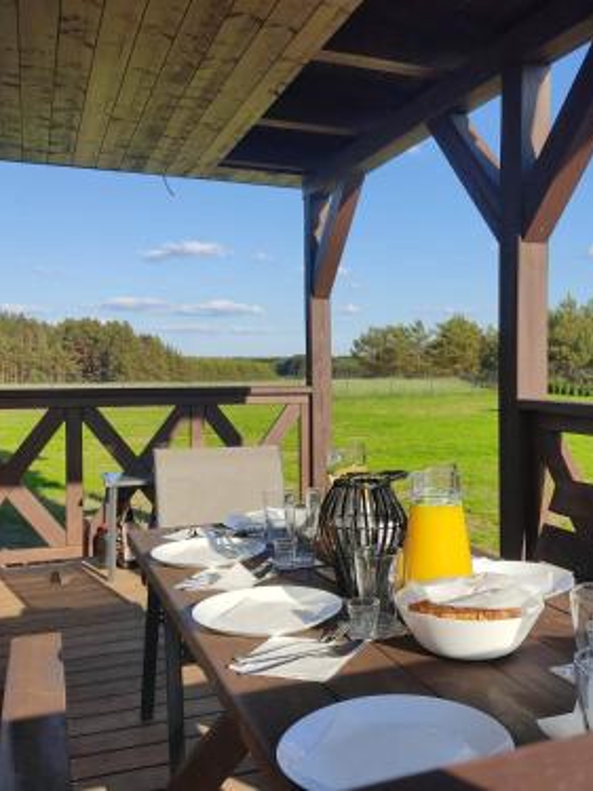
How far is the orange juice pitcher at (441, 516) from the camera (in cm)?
127.6
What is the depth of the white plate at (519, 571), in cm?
151.8
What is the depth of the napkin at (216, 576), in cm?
151.3
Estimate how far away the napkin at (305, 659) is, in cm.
106.9
